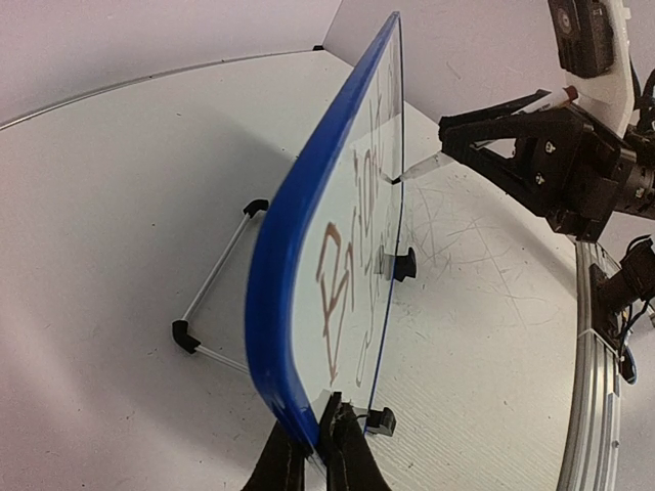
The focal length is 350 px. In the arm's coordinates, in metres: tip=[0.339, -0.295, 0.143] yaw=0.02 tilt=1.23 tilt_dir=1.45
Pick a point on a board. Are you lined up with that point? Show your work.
Board: pixel (314, 286)
Where the gripper would land if lowered straight down: (243, 461)
Error right in the picture ≈ -0.019 m, after correcting for the viewing angle (in raw pixels, the point is right of the landing spot)
Error up in the picture ≈ 0.011 m
Picture right, in the arm's axes = (cos(yaw), sin(yaw)) = (cos(0.02), sin(0.02)) = (1.000, 0.020)
Picture up, in the arm's axes = (-sin(yaw), cos(yaw)) = (-0.020, 1.000)
Move = error right × picture right + error up × picture up = -0.019 × (1.000, 0.020) + 0.011 × (-0.020, 1.000) = (-0.019, 0.011) m
New position = tip + move = (0.339, -0.295) + (-0.019, 0.011) = (0.320, -0.284) m
Length of the move = √((-0.019)² + 0.011²) = 0.022 m
Lined up (within 0.02 m)? 0.022 ≥ 0.02, so no
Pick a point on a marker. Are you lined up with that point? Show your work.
Marker: pixel (565, 96)
Where the gripper would land if lowered straight down: (243, 461)
Error right in the picture ≈ 0.121 m
Error up in the picture ≈ 0.144 m
Picture right, in the arm's axes = (cos(yaw), sin(yaw)) = (cos(0.02), sin(0.02)) = (1.000, 0.020)
Picture up, in the arm's axes = (-sin(yaw), cos(yaw)) = (-0.020, 1.000)
Move = error right × picture right + error up × picture up = 0.121 × (1.000, 0.020) + 0.144 × (-0.020, 1.000) = (0.118, 0.146) m
New position = tip + move = (0.339, -0.295) + (0.118, 0.146) = (0.457, -0.149) m
Length of the move = √(0.118² + 0.146²) = 0.188 m
Lined up (within 0.02 m)? 0.188 ≥ 0.02, so no
